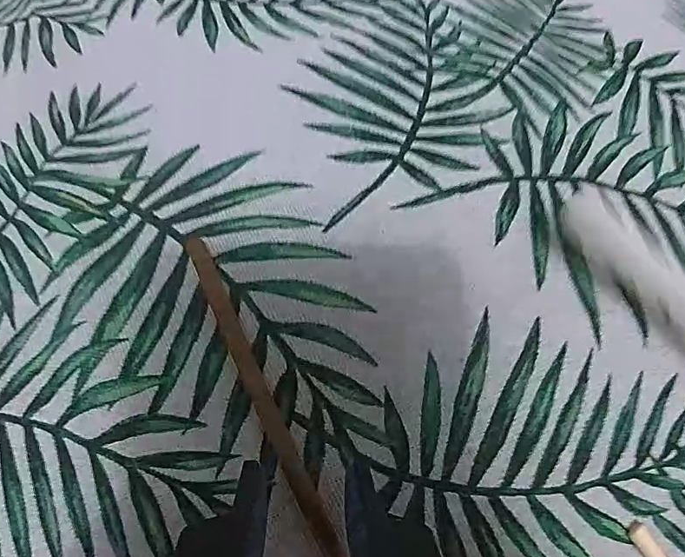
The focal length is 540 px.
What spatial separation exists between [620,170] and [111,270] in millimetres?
178

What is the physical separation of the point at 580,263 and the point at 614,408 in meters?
0.047

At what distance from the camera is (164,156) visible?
17.1cm

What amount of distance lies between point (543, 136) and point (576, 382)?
8.9cm

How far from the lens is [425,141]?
6.91 inches

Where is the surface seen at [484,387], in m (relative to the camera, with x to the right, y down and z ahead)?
(0.039, 0.029, 0.142)

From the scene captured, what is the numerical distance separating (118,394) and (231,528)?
0.206 ft

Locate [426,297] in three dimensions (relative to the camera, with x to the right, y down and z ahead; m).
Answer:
(0.024, 0.005, 0.152)

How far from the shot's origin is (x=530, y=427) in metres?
0.138

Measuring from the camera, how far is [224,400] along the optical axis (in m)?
0.138

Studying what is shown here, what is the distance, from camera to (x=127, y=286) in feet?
0.492

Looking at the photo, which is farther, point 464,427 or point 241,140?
point 241,140

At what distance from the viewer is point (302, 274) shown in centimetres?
15.4

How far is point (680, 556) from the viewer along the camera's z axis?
0.122m

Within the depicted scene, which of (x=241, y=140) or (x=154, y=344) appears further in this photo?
(x=241, y=140)

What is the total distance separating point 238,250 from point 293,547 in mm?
86

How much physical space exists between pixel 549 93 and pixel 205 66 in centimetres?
13.2

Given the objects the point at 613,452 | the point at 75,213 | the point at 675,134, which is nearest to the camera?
the point at 613,452

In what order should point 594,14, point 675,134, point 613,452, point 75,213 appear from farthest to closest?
point 594,14 → point 675,134 → point 75,213 → point 613,452

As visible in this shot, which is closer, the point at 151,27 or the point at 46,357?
the point at 46,357

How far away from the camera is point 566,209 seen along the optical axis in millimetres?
167

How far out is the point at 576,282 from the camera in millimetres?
156

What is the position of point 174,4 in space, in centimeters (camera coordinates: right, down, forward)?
(-7.0, -12.2, 20.4)
